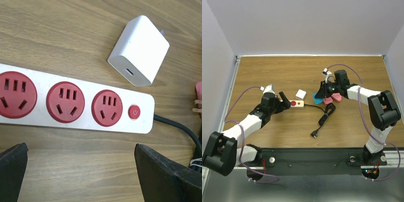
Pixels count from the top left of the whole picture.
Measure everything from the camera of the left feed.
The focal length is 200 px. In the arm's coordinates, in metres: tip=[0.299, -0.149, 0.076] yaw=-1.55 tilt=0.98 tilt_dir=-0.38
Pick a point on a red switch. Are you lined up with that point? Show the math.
Red switch: at (134, 112)
Spot straight below the gripper: (50, 140)
Error right in the picture ~ 0.083 m
Error up in the picture ~ 0.029 m
Picture right, in the arm's axes = (cos(yaw), sin(yaw)) = (cos(-1.55), sin(-1.55)) = (0.021, -1.000)
Picture up, in the arm's axes = (-sin(yaw), cos(yaw)) = (1.000, 0.021)
Move = error right * picture right + error up * picture up = 0.083 * (0.021, -1.000) + 0.029 * (1.000, 0.021) = (0.031, -0.082) m
Goal = tip + move = (0.299, -0.149) + (0.031, -0.082) = (0.330, -0.231) m
Length of the move = sqrt(0.031**2 + (-0.082)**2) = 0.088 m
Lined up (within 0.02 m)? 0.088 >= 0.02, so no
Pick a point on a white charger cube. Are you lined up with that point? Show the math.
White charger cube: at (138, 51)
Spot straight below the gripper: (50, 140)
Error right in the picture ~ 0.086 m
Error up in the picture ~ 0.094 m
Picture right, in the arm's axes = (cos(yaw), sin(yaw)) = (cos(-1.55), sin(-1.55)) = (0.021, -1.000)
Picture up, in the arm's axes = (-sin(yaw), cos(yaw)) = (1.000, 0.021)
Move = error right * picture right + error up * picture up = 0.086 * (0.021, -1.000) + 0.094 * (1.000, 0.021) = (0.096, -0.084) m
Goal = tip + move = (0.299, -0.149) + (0.096, -0.084) = (0.395, -0.233) m
Length of the move = sqrt(0.096**2 + (-0.084)**2) = 0.128 m
Lined up (within 0.02 m)? 0.128 >= 0.02, so no
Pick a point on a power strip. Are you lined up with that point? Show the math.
Power strip: at (36, 80)
Spot straight below the gripper: (50, 140)
Error right in the picture ~ -0.023 m
Error up in the picture ~ 0.053 m
Picture right, in the arm's axes = (cos(yaw), sin(yaw)) = (cos(-1.55), sin(-1.55)) = (0.021, -1.000)
Picture up, in the arm's axes = (-sin(yaw), cos(yaw)) = (1.000, 0.021)
Move = error right * picture right + error up * picture up = -0.023 * (0.021, -1.000) + 0.053 * (1.000, 0.021) = (0.053, 0.024) m
Goal = tip + move = (0.299, -0.149) + (0.053, 0.024) = (0.352, -0.125) m
Length of the move = sqrt(0.053**2 + 0.024**2) = 0.058 m
Lined up (within 0.02 m)? 0.058 >= 0.02, so no
